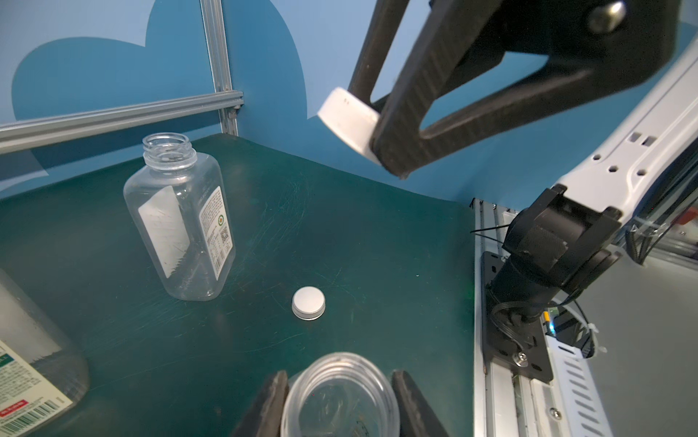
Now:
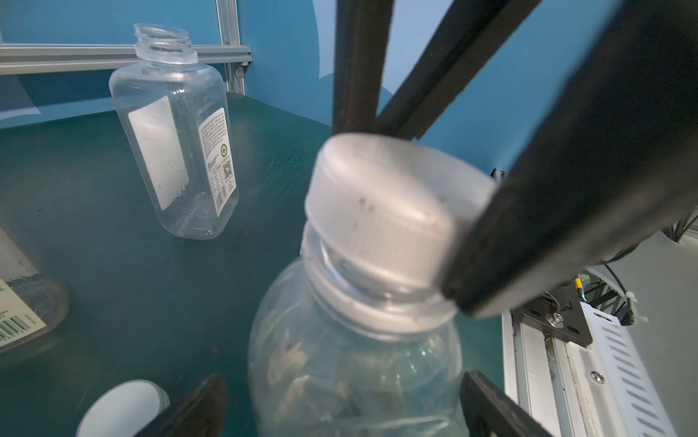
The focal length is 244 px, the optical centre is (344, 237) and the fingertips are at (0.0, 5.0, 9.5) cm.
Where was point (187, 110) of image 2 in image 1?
[190, 205]
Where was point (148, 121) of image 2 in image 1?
[156, 217]
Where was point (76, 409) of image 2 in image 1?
out of view
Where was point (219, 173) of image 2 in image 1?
[217, 241]
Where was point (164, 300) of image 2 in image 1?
[172, 366]
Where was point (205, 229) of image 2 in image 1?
[205, 290]
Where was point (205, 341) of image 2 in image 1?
[210, 404]
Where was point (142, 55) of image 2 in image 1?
[151, 164]
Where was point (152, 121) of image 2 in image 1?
[159, 216]
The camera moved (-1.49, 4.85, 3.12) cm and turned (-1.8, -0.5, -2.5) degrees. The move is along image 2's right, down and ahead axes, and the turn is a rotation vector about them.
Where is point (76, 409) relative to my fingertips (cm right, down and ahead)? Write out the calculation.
Match in image 1: out of view, so can't triangulate
Depth ≈ 14.1 cm
Right of the camera ≈ -15.7 cm
Down from the camera ≈ 9.3 cm
Offset = (right, down, depth) - fingertips = (-15.7, 9.3, 14.1) - (0.0, 5.0, 9.5) = (-15.7, 4.3, 4.6) cm
Would closing now pinch that exact spot? no
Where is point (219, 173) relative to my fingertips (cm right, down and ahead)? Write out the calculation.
Match in image 1: (217, 241)
Lens distortion: small, but non-square pixels can throw off triangulation
Depth ≈ 22.3 cm
Right of the camera ≈ -11.5 cm
Down from the camera ≈ -5.5 cm
Offset = (right, down, depth) - fingertips = (-11.5, -5.5, 22.3) - (0.0, 5.0, 9.5) = (-11.5, -10.5, 12.8) cm
Would closing now pinch that exact spot? no
